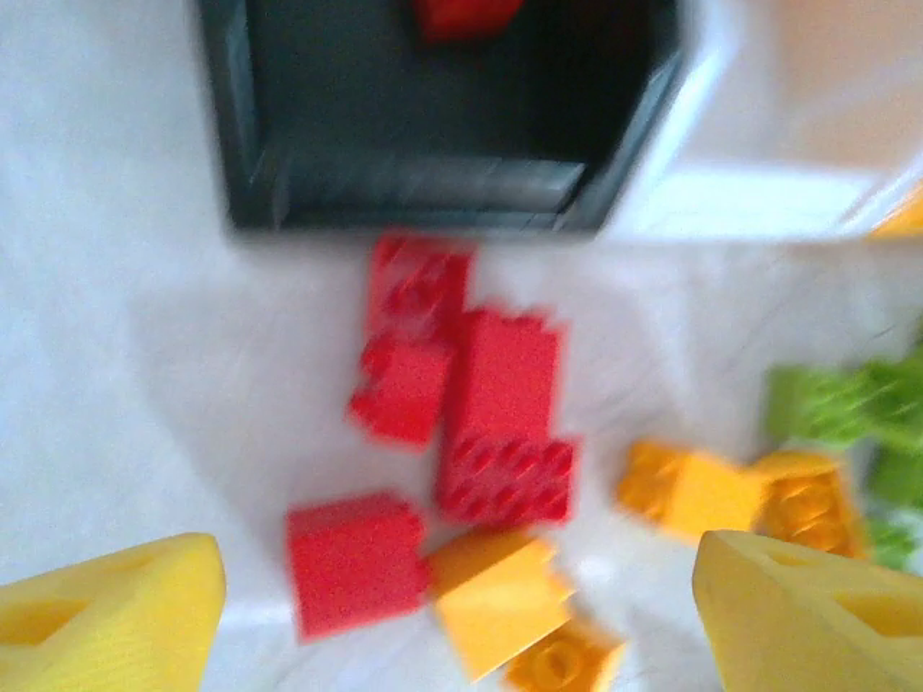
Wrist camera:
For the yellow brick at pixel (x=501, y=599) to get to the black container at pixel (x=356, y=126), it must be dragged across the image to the left.
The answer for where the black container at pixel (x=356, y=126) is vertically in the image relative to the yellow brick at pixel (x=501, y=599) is up.
